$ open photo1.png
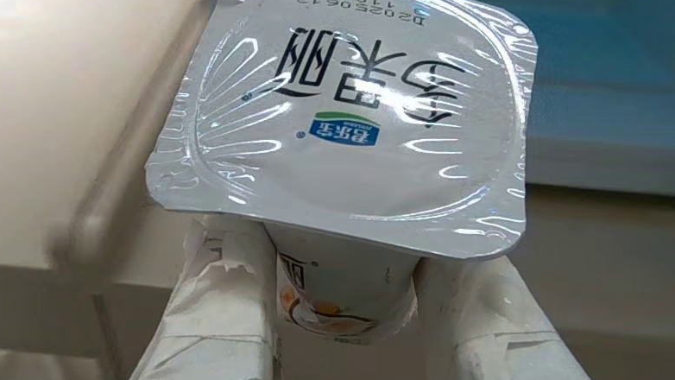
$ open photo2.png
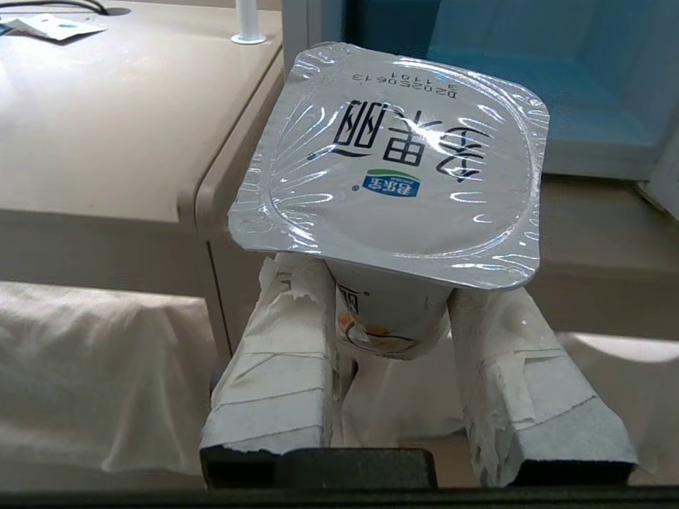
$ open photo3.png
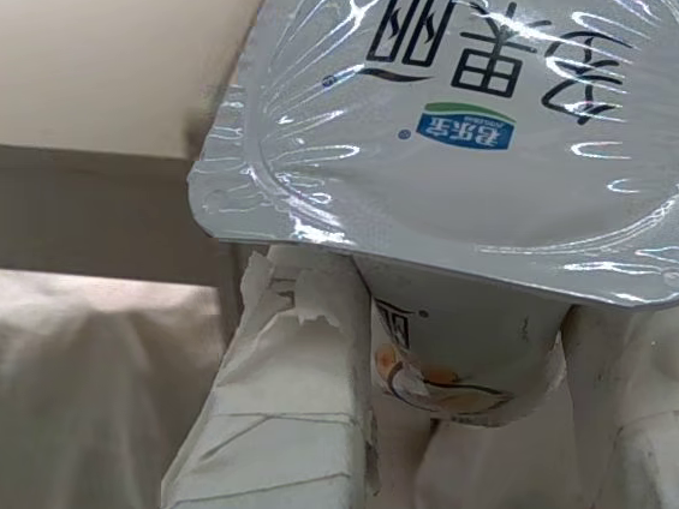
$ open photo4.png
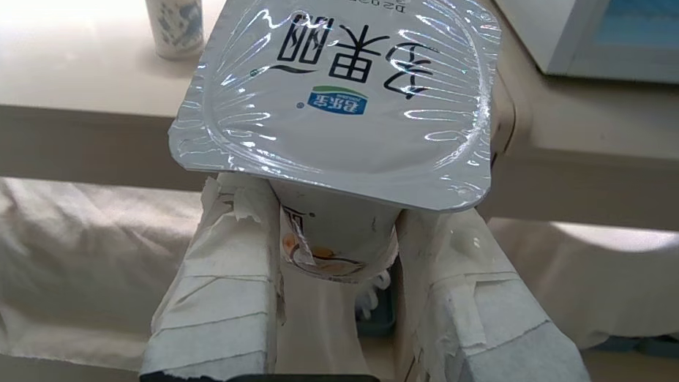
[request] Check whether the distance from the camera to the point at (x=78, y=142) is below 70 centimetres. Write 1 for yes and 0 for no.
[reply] 1
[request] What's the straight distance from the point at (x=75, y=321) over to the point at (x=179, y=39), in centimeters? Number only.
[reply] 55.9
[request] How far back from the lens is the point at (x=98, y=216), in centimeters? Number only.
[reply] 74.4
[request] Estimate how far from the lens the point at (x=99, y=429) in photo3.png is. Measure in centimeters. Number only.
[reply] 74.4
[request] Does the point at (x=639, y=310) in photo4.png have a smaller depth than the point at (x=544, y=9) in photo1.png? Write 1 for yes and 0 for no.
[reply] 0
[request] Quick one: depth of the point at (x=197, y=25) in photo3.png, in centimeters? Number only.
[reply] 53.2
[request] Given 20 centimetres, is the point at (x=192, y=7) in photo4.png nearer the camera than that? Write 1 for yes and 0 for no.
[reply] 0
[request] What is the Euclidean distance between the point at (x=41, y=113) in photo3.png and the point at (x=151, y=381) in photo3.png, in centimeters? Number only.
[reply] 34.0
